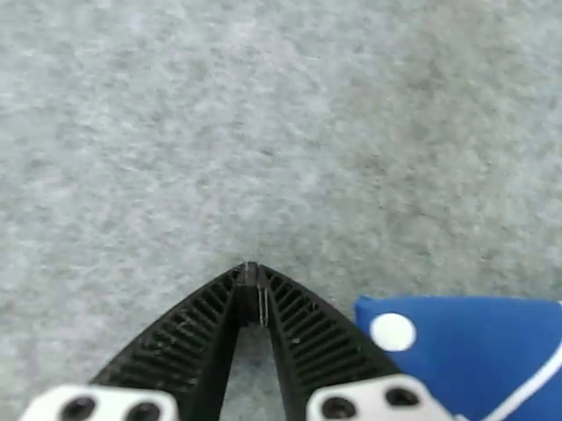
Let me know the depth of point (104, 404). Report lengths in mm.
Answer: The camera is 72 millimetres from point (104, 404).
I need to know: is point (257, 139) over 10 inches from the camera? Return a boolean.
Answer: False
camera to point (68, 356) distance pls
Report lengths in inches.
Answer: About 4.5 inches.
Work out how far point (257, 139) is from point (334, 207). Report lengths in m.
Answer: 0.033 metres
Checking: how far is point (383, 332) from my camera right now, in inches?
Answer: 4.4 inches from the camera.
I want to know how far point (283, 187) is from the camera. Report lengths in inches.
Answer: 5.0 inches, roughly.
